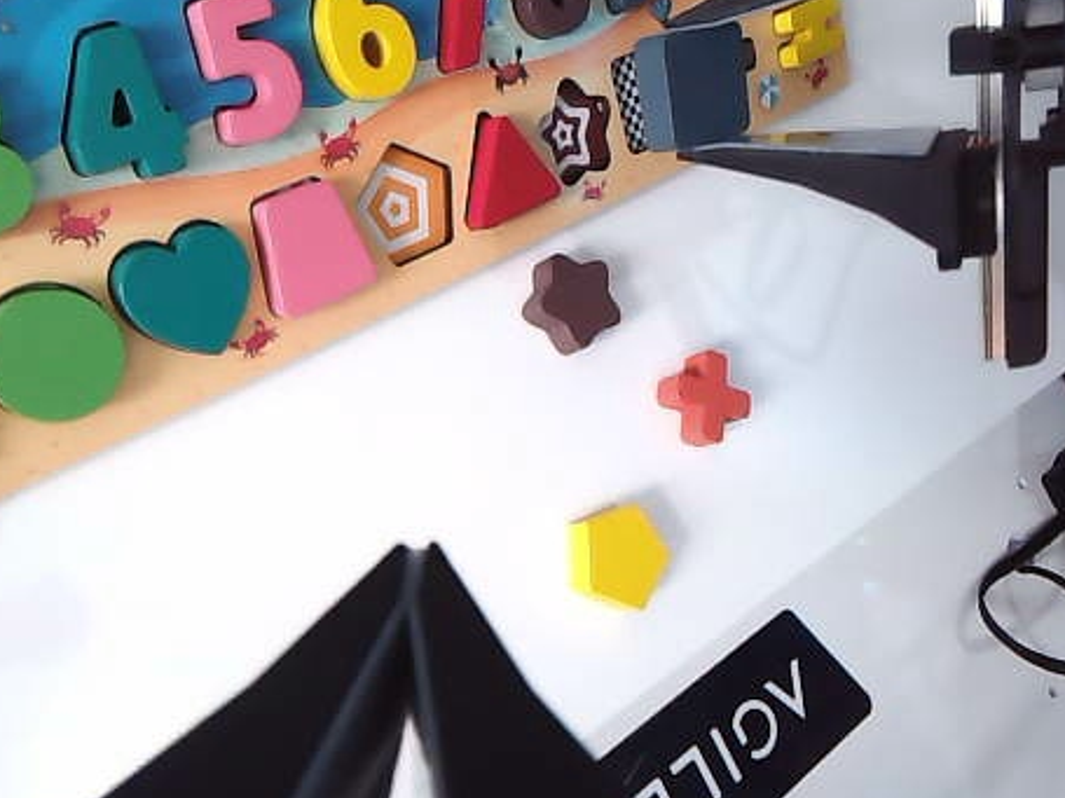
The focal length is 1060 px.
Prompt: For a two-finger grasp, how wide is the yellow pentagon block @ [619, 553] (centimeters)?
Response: about 3.4 cm

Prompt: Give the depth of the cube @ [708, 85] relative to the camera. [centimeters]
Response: about 28.8 cm

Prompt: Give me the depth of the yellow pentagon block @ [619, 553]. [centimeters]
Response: about 33.1 cm

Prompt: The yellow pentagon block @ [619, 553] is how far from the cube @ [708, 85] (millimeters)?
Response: about 140 mm

